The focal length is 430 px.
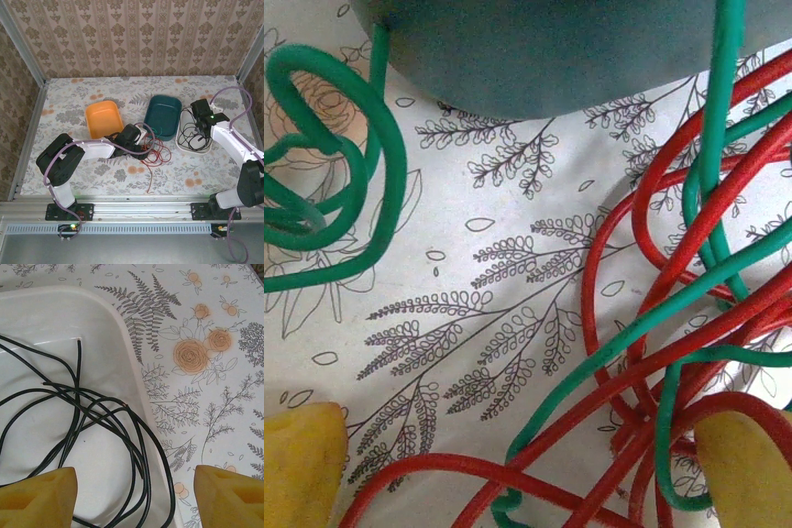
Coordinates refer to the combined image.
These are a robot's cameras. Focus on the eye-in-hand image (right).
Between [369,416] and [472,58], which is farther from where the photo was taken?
[369,416]

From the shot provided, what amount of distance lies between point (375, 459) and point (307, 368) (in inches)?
1.02

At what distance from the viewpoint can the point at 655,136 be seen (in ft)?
0.379

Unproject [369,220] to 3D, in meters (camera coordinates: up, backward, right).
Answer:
(0.010, -0.102, -0.038)

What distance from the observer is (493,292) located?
104mm

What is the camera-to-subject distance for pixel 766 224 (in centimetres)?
11.6

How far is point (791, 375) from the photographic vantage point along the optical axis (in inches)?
4.38

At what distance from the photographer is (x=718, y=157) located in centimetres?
7.0

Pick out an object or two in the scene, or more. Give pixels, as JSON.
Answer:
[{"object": "thin green cable", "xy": [392, 154]}]

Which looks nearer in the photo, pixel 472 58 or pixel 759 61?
pixel 472 58

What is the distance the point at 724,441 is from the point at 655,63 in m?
0.076

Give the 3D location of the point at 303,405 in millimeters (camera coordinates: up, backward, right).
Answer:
(-32, -94, -51)

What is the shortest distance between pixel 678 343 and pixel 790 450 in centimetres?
2.5

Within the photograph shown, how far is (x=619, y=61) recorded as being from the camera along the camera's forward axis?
80 millimetres

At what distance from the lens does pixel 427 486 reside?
9.5cm

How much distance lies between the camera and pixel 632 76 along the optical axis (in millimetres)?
90

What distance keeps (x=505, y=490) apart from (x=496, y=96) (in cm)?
8.6

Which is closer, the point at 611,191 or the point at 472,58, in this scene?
the point at 472,58
